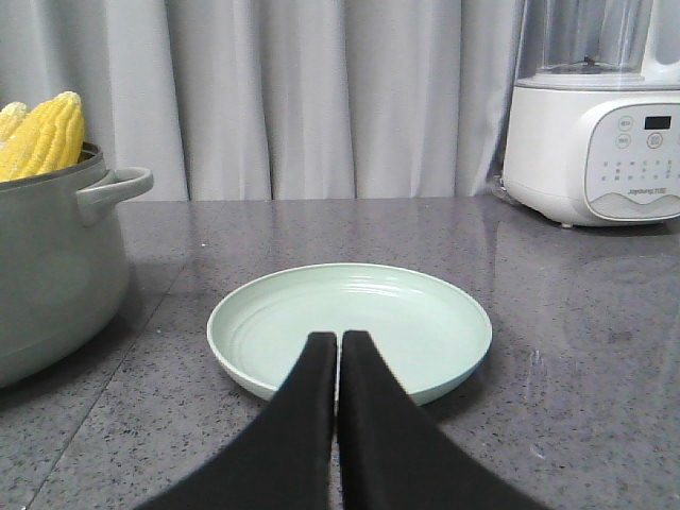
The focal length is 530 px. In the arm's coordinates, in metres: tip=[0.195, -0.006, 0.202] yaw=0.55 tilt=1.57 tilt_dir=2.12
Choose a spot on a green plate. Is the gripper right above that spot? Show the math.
Green plate: pixel (430, 332)
Going straight down, the gripper lands: below the picture
Error right in the picture ≈ 0.073 m
Error up in the picture ≈ 0.240 m
Picture right, in the arm's axes = (cos(yaw), sin(yaw)) = (cos(0.55), sin(0.55)) = (0.853, 0.523)
Picture up, in the arm's axes = (-sin(yaw), cos(yaw)) = (-0.523, 0.853)
Move = error right · picture right + error up · picture up = 0.073 · (0.853, 0.523) + 0.240 · (-0.523, 0.853) = (-0.063, 0.243) m
Target = tip + move = (0.195, -0.006) + (-0.063, 0.243) = (0.132, 0.237) m
Length of the move = √((-0.063)² + 0.243²) = 0.251 m
Lined up (within 0.02 m)? 0.251 ≥ 0.02, so no
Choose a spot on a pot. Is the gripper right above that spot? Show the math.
Pot: pixel (62, 250)
Going straight down, the gripper lands: below the picture
Error right in the picture ≈ -0.171 m
Error up in the picture ≈ 0.211 m
Picture right, in the arm's axes = (cos(yaw), sin(yaw)) = (cos(0.55), sin(0.55)) = (0.853, 0.523)
Picture up, in the arm's axes = (-sin(yaw), cos(yaw)) = (-0.523, 0.853)
Move = error right · picture right + error up · picture up = -0.171 · (0.853, 0.523) + 0.211 · (-0.523, 0.853) = (-0.256, 0.091) m
Target = tip + move = (0.195, -0.006) + (-0.256, 0.091) = (-0.061, 0.085) m
Length of the move = √((-0.256)² + 0.091²) = 0.272 m
Lined up (within 0.02 m)? 0.272 ≥ 0.02, so no
